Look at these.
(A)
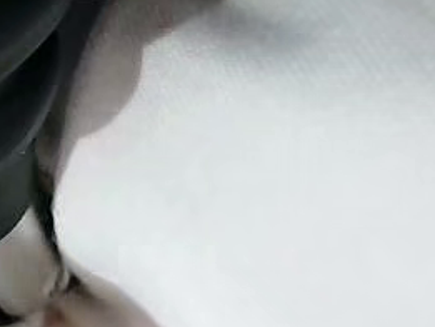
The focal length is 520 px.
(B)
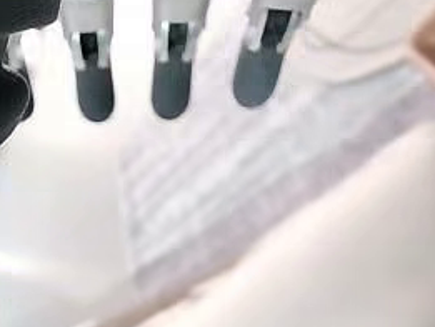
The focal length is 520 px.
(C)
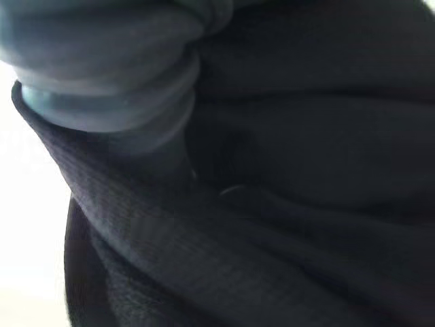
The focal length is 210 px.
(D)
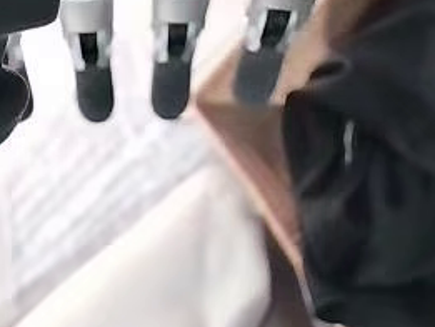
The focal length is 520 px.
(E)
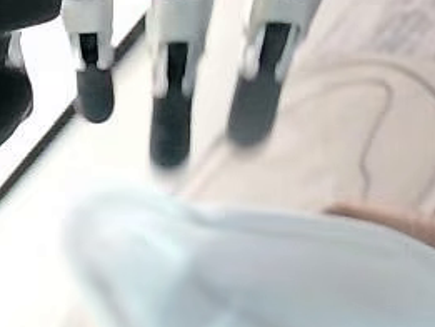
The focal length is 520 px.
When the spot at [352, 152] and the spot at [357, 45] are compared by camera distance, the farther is the spot at [357, 45].
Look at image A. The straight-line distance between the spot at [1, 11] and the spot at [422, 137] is 6.1 centimetres.
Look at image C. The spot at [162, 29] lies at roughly 4.2 centimetres from the camera.
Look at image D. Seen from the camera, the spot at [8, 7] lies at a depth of 6.1 centimetres.
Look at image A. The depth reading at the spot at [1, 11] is 6.1 centimetres.
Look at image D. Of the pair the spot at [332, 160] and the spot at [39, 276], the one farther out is the spot at [39, 276].
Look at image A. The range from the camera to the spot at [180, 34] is 7.8 centimetres.
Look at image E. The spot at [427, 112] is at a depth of 72.7 centimetres.
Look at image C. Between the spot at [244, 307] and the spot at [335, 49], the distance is 8.0 centimetres.
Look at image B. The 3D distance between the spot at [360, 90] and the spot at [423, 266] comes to 47.9 centimetres.
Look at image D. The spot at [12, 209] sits 126.5 centimetres from the camera.
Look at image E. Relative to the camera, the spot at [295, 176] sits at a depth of 79.6 centimetres.
